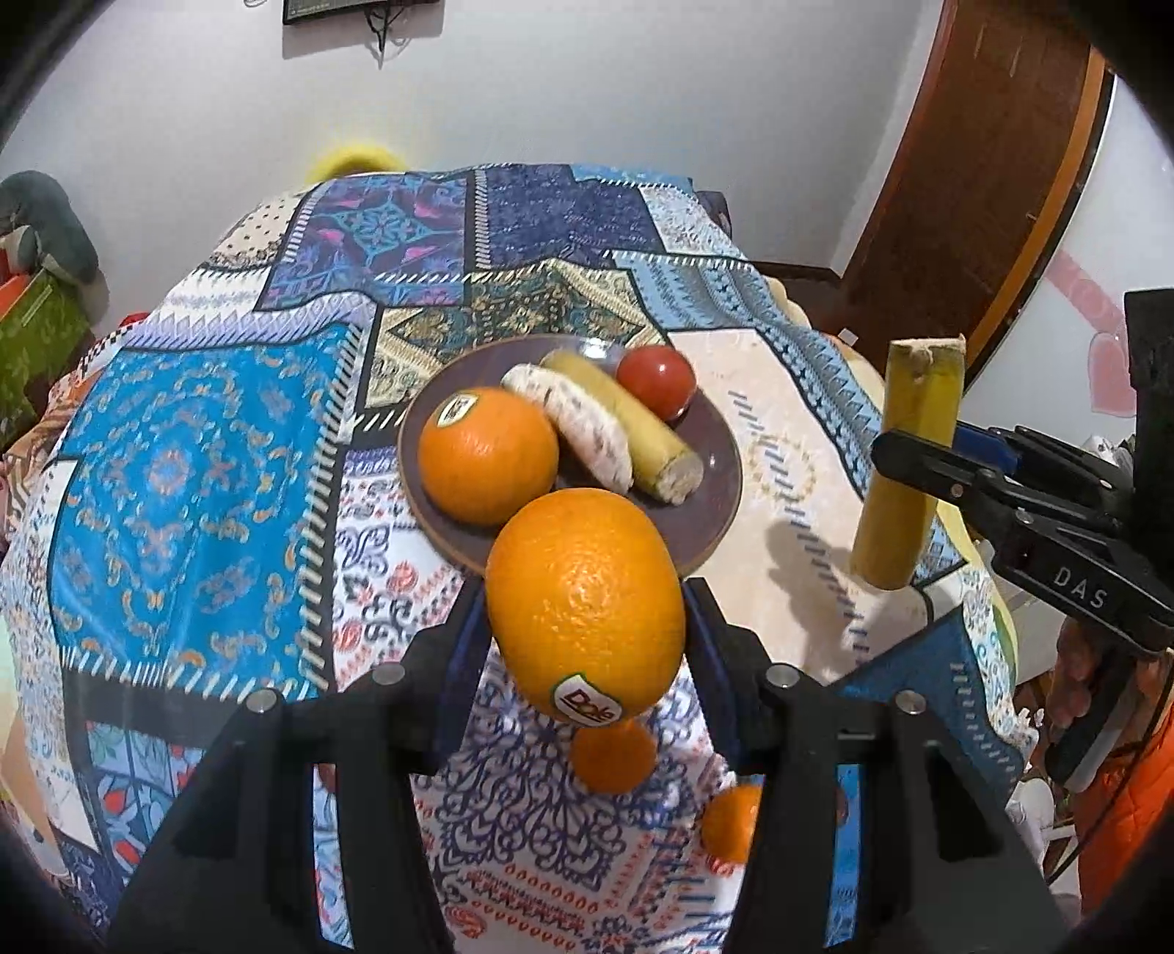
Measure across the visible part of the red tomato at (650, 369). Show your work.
Real span: about 4.9 cm
Edges: (628, 350), (690, 403)
Span in pixels = sqrt((690 - 628)^2 + (403 - 350)^2) = 82 px
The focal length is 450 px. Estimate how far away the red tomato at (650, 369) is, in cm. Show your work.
Distance from the camera = focal length * real span / span in pixels = 450 * 4.9 / 82 = 26.9 cm
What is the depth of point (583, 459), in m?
0.22
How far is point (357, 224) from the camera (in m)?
0.36
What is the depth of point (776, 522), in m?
0.26
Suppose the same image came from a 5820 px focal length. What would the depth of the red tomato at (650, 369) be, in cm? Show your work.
Distance from the camera = focal length * real span / span in pixels = 5820 * 4.9 / 82 = 347.8 cm
